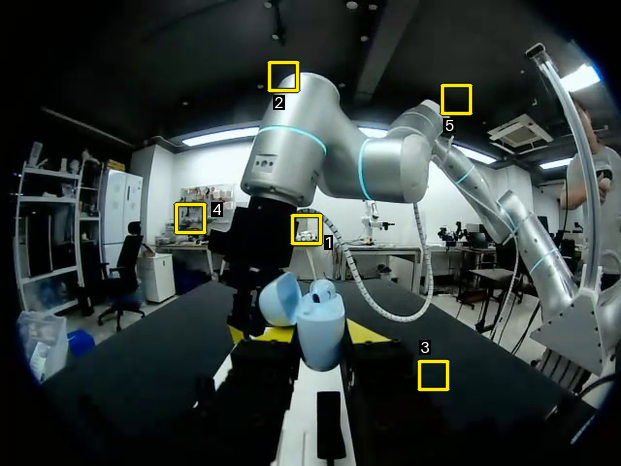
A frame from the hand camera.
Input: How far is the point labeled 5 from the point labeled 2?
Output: Around 2.82 meters.
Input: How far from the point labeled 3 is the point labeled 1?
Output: Around 2.97 meters.
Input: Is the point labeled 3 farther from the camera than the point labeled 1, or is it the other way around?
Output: The point labeled 1.
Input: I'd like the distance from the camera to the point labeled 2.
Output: Around 2.21 meters.
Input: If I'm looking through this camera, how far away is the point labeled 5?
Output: Around 2.24 meters.
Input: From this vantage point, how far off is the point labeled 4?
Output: Around 3.02 meters.
